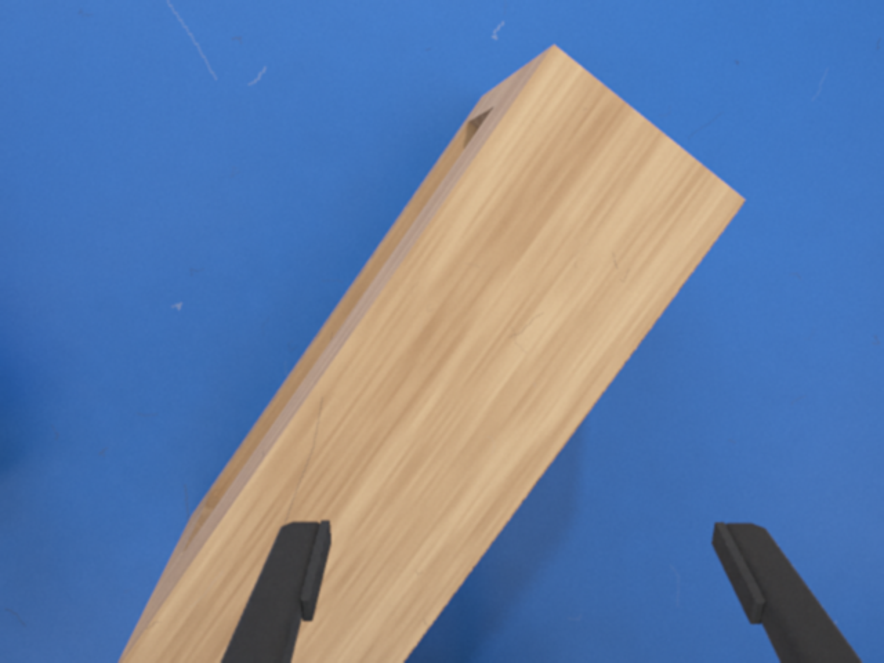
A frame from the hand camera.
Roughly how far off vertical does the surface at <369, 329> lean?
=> about 90°
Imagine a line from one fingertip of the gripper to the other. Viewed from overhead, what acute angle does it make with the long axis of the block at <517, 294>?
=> about 54°
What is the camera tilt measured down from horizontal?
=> about 77°
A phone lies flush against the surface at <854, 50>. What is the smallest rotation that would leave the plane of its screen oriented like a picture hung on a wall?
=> about 90°
